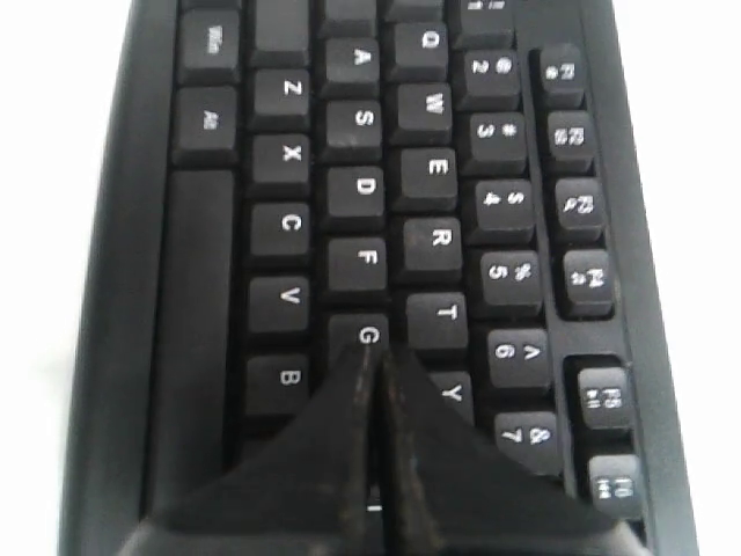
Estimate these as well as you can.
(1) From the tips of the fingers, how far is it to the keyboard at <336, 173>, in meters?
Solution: 0.062 meters, roughly.
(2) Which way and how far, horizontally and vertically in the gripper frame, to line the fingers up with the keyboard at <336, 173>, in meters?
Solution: Move the gripper 0.010 meters to the left and 0.042 meters up.
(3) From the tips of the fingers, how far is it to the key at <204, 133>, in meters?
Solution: 0.085 meters, roughly.
